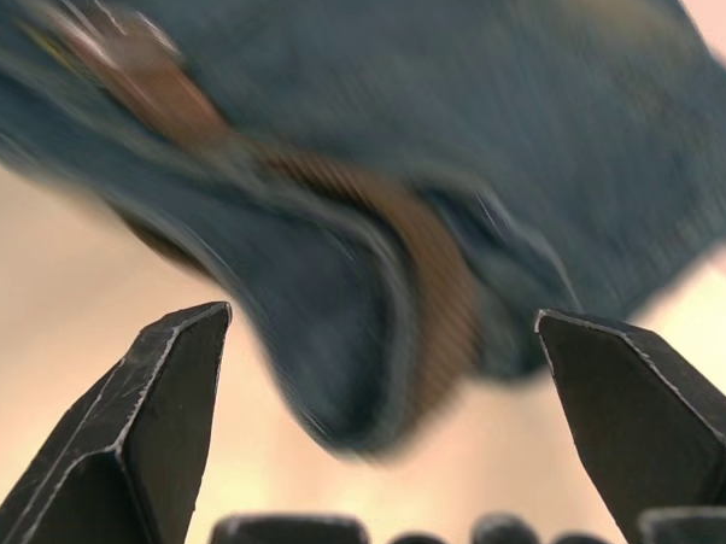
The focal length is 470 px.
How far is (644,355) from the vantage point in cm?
7.2

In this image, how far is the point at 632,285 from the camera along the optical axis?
0.630ft

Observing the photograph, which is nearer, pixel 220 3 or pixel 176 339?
pixel 176 339

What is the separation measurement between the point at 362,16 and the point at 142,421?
0.203 metres

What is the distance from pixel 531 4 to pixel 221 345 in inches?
9.31

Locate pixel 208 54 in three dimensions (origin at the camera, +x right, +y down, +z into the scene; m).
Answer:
(-0.062, -0.087, 0.186)

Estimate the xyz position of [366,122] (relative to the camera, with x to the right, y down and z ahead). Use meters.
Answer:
(0.001, -0.061, 0.194)

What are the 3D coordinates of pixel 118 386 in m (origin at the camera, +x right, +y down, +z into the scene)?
(-0.034, 0.016, 0.066)

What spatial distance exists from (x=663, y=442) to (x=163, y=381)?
72mm

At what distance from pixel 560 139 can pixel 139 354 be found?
20.3cm

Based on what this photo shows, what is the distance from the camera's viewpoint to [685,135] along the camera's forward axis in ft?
0.734

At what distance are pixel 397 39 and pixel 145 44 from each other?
0.107m

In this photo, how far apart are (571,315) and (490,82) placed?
15.8cm

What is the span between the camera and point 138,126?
0.525ft

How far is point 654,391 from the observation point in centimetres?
6.9

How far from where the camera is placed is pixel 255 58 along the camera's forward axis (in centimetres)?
19.2

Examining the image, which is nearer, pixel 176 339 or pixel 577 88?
pixel 176 339

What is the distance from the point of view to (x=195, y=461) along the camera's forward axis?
8.1 cm

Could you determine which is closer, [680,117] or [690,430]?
[690,430]

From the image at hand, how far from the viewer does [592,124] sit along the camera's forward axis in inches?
8.70

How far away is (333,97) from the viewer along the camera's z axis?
195mm
